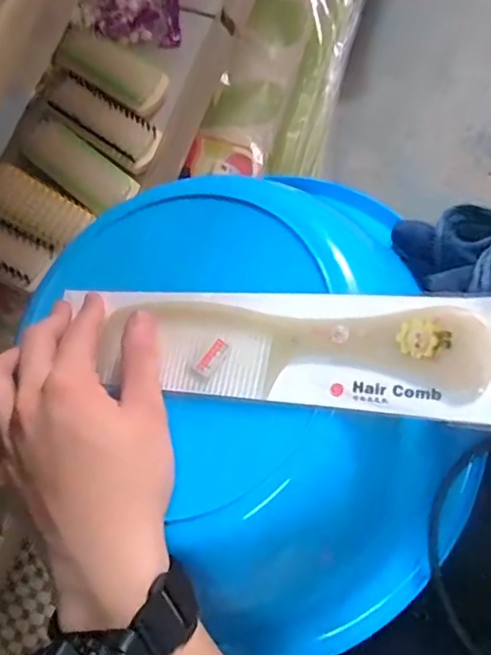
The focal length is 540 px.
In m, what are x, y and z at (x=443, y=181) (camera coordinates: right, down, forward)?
(0.410, -0.306, 1.153)

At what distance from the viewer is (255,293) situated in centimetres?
30.7

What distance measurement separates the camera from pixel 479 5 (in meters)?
1.182

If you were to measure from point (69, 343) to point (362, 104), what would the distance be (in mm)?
1019

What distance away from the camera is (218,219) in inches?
13.14

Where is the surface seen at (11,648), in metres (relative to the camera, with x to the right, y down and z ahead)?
(-0.220, 0.299, 0.511)

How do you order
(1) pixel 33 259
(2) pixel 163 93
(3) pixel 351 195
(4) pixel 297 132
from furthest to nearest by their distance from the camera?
1. (4) pixel 297 132
2. (2) pixel 163 93
3. (1) pixel 33 259
4. (3) pixel 351 195

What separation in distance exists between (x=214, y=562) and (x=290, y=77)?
89.4cm

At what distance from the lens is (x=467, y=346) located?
25.9cm

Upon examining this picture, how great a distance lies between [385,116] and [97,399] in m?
1.066

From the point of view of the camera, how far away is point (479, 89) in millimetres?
1167

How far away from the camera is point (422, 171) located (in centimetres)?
115.2

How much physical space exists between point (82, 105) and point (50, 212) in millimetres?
130

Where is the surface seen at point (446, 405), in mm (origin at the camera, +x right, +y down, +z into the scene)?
(91, 35, 256)

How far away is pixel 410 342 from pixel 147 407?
0.443 ft

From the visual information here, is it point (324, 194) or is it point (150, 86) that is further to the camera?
point (150, 86)

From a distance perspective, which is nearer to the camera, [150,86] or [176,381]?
[176,381]

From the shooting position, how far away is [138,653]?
220 mm

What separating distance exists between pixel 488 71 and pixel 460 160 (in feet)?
0.688

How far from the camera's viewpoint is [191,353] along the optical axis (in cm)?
30.3

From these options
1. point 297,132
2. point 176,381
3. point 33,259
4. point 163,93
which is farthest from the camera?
point 297,132

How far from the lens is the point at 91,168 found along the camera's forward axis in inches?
21.23

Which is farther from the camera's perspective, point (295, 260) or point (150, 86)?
point (150, 86)
